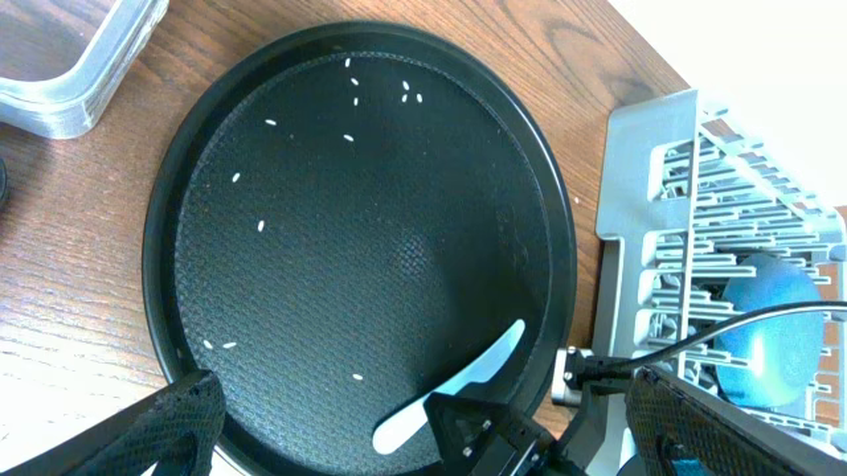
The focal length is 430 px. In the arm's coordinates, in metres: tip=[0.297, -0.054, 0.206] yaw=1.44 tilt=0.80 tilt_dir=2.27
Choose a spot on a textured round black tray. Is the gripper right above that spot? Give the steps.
Textured round black tray: at (360, 242)
Spot straight below the gripper: (233, 320)
Gap right in the picture ≈ 0.086 m
Gap up in the picture ≈ 0.054 m
Picture right, in the arm's axes = (cos(yaw), sin(yaw)) = (cos(1.44), sin(1.44)) = (0.130, 0.991)
Picture up, in the arm's axes = (-sin(yaw), cos(yaw)) = (-0.991, 0.130)
Move = gap right × picture right + gap up × picture up = 0.086 × (0.130, 0.991) + 0.054 × (-0.991, 0.130) = (-0.042, 0.092) m
New position = tip + move = (0.297, -0.054) + (-0.042, 0.092) = (0.255, 0.038) m
Distance to move = √((-0.042)² + 0.092²) = 0.101 m
Lined up (within 0.02 m)? 0.101 ≥ 0.02, so no
